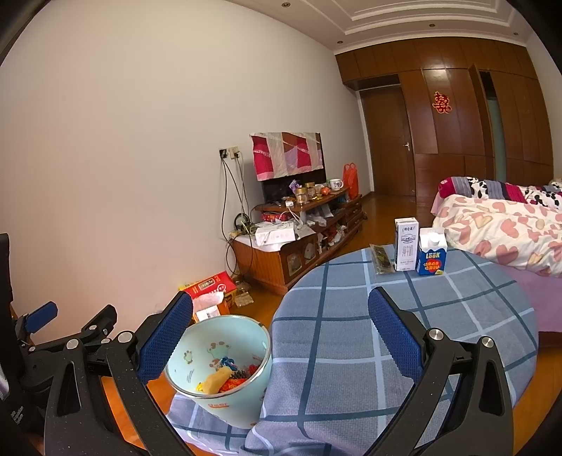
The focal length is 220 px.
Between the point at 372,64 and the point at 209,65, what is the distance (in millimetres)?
2775

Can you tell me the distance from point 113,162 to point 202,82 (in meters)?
0.904

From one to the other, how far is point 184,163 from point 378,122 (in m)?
3.573

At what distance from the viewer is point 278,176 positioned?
1.680 meters

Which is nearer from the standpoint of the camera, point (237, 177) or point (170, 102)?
point (170, 102)

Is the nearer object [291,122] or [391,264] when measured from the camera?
[391,264]

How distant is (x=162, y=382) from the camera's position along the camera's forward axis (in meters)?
0.814

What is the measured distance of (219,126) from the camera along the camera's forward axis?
1.477 m

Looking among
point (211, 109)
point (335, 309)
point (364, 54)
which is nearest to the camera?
point (335, 309)

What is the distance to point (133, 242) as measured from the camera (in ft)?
3.635

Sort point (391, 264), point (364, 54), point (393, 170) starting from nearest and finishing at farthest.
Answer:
1. point (391, 264)
2. point (364, 54)
3. point (393, 170)

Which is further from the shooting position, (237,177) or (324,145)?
(324,145)

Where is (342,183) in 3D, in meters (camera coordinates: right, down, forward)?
(0.601, -0.438, 1.937)

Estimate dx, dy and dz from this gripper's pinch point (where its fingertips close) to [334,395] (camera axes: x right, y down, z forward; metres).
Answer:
(0.074, 0.187, 0.094)

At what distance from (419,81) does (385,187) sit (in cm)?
212.2

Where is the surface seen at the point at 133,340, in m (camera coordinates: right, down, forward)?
(-0.059, 0.045, 0.066)

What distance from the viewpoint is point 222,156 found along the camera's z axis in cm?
152.2

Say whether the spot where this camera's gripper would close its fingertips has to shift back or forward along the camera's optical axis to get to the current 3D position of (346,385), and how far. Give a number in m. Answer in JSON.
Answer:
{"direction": "forward", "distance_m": 0.107}

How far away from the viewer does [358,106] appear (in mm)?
3440

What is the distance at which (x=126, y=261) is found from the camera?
107.4 cm

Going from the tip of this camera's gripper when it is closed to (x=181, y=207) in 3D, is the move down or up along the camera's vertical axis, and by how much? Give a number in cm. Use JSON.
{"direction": "up", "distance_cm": 18.6}

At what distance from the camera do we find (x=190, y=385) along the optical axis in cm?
35.1

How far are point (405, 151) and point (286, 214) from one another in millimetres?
2988

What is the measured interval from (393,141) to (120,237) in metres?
4.106

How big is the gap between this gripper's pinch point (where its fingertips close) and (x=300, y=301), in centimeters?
34.8

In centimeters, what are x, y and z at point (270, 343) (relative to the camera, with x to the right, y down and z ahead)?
(-1.4, 20.0, 34.7)

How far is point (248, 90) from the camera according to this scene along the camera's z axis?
1.634 metres
